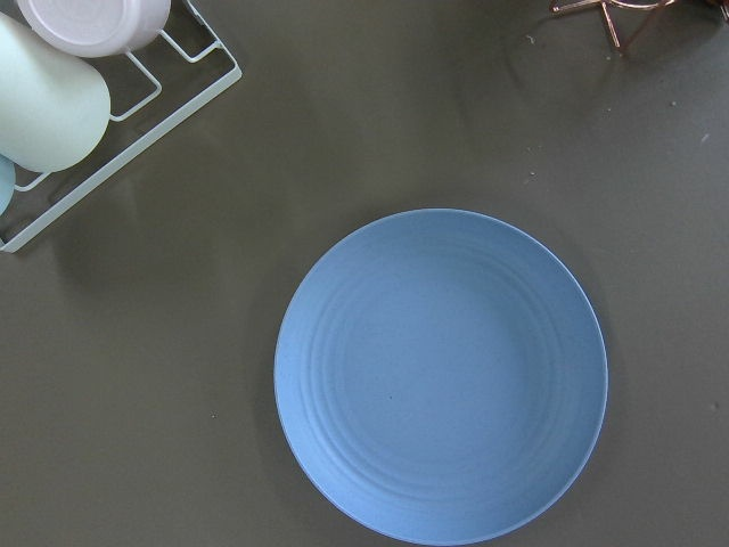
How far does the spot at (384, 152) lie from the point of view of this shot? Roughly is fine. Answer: 41 centimeters
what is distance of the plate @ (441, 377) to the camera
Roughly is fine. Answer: 38 centimeters
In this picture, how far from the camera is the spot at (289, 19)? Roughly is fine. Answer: 42 centimeters
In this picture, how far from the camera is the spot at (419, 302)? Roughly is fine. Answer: 39 centimeters
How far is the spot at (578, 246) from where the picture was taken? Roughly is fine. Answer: 39 centimeters
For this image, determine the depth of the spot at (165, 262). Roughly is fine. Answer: 40 centimeters
